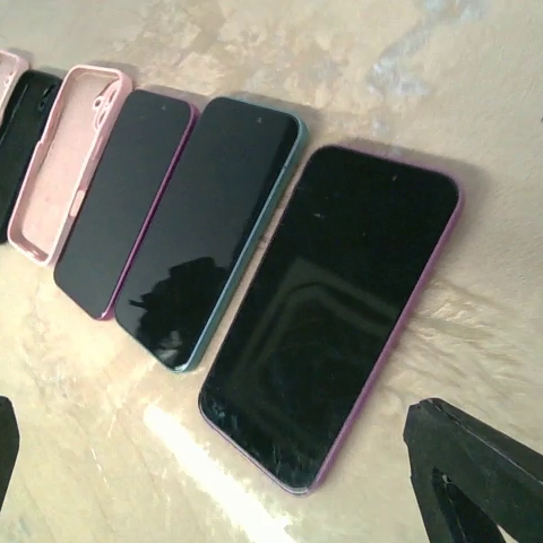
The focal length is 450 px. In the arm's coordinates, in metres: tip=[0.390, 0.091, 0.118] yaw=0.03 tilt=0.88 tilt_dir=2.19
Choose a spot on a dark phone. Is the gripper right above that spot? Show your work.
Dark phone: pixel (27, 110)
Going straight down, the gripper lands at: (354, 404)
Gap right in the picture ≈ -0.273 m
Gap up in the picture ≈ 0.239 m
Picture right, in the arm's axes = (cos(yaw), sin(yaw)) = (cos(0.03), sin(0.03)) = (1.000, 0.030)
Picture up, in the arm's axes = (-sin(yaw), cos(yaw)) = (-0.030, 1.000)
Move = gap right × picture right + gap up × picture up = -0.273 × (1.000, 0.030) + 0.239 × (-0.030, 1.000) = (-0.280, 0.231) m
Target = tip + move = (0.390, 0.091) + (-0.280, 0.231) = (0.110, 0.322) m
Distance to move = √((-0.280)² + 0.231²) = 0.363 m
Lined up (within 0.02 m)? 0.363 ≥ 0.02, so no
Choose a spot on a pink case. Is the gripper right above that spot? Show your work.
Pink case: pixel (92, 95)
Going straight down, the gripper lands at: (354, 404)
Gap right in the picture ≈ -0.185 m
Gap up in the picture ≈ 0.218 m
Picture right, in the arm's axes = (cos(yaw), sin(yaw)) = (cos(0.03), sin(0.03)) = (1.000, 0.030)
Picture up, in the arm's axes = (-sin(yaw), cos(yaw)) = (-0.030, 1.000)
Move = gap right × picture right + gap up × picture up = -0.185 × (1.000, 0.030) + 0.218 × (-0.030, 1.000) = (-0.192, 0.212) m
Target = tip + move = (0.390, 0.091) + (-0.192, 0.212) = (0.198, 0.303) m
Distance to move = √((-0.192)² + 0.212²) = 0.286 m
Lined up (within 0.02 m)? 0.286 ≥ 0.02, so no
